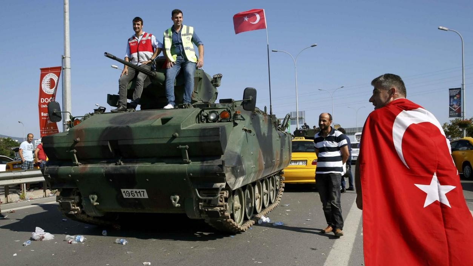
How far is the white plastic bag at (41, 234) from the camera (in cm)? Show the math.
Opposite edges: (35, 227), (53, 238)
True size ≈ 31.2 cm
Size in the image = √((53 − 35)² + (238 − 227)²) = 21 px
Focal length ≈ 460 px
Depth = focal length × true size ÷ size in the image = 460 × 31.2 ÷ 21 = 683.4 cm
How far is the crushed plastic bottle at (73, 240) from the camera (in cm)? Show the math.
Opposite edges: (64, 239), (85, 239)
True size ≈ 30.8 cm
Size in the image = 85 − 64 = 21 px
Depth = focal length × true size ÷ size in the image = 460 × 30.8 ÷ 21 = 674.7 cm
